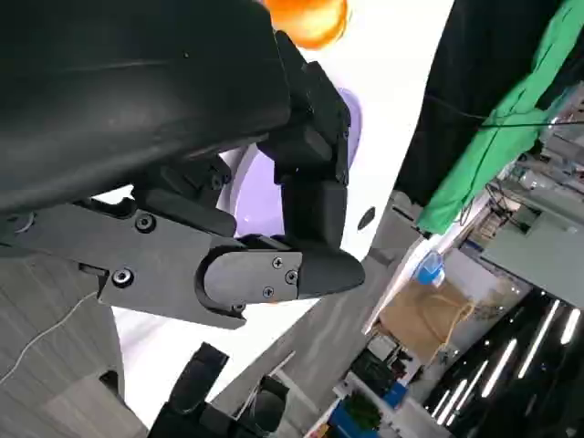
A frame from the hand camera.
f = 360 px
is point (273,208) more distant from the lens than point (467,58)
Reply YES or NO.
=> NO
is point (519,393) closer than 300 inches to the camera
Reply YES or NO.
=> YES
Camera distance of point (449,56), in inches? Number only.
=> 27.0
